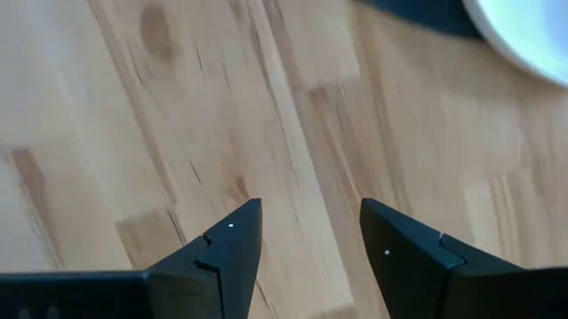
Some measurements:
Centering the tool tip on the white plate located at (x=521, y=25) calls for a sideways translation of 11.9 centimeters to the right.
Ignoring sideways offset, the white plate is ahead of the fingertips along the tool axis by 8.1 centimeters.
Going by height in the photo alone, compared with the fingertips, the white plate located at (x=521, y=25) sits higher.
